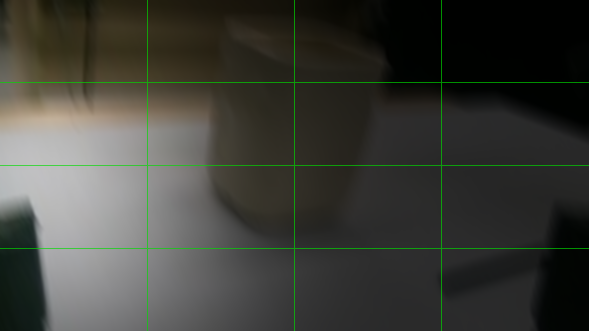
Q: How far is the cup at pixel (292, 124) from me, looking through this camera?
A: 11.0 inches
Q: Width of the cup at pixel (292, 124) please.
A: 3.9 inches
